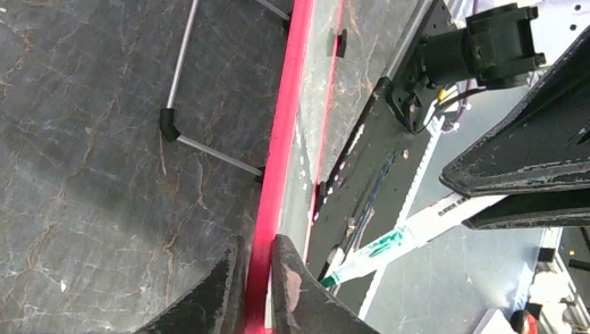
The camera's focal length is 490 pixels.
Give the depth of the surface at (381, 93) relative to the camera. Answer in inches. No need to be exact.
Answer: 23 in.
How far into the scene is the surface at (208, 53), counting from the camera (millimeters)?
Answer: It's about 408 mm away.
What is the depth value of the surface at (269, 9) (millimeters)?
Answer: It's about 462 mm away.
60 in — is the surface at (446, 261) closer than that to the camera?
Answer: yes
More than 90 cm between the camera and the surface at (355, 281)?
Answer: no
